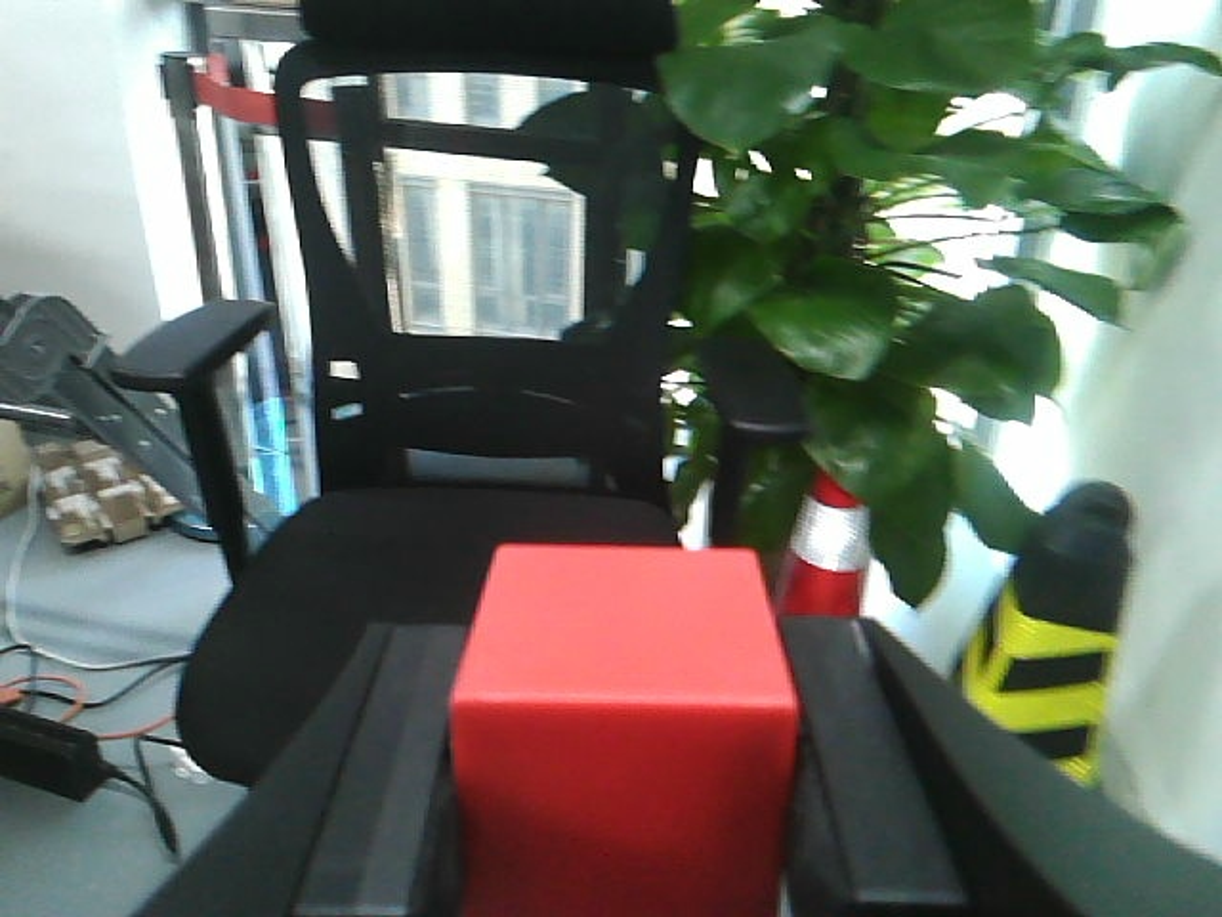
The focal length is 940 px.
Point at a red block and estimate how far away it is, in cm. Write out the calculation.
Location: (625, 717)
Edge pixels: (453, 731), (795, 731)
Apparent size = 795 − 453 = 342 px
Physical size ≈ 3.1 cm
Depth = focal length × physical size ÷ apparent size = 940 × 3.1 ÷ 342 = 8.5 cm
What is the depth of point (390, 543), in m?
1.078
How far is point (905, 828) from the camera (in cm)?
7.6
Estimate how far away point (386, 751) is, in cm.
8.3
